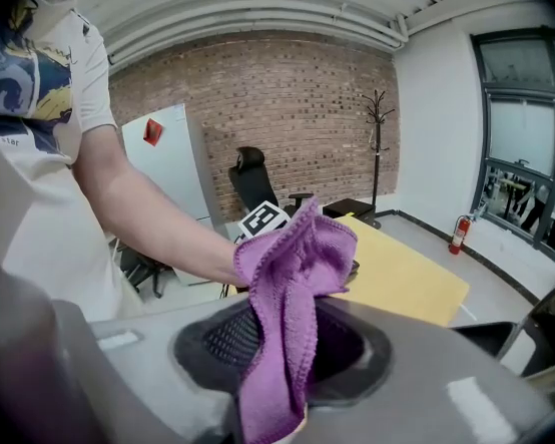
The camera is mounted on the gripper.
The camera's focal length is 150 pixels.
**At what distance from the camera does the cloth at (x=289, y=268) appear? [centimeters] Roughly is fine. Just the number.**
10

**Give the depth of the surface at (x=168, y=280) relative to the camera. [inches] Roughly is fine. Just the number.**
56

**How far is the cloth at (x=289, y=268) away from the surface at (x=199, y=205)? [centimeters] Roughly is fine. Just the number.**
113

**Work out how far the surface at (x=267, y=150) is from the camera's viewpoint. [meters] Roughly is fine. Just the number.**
1.53

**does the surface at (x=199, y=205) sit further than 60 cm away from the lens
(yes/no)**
yes

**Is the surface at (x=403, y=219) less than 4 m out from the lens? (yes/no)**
yes

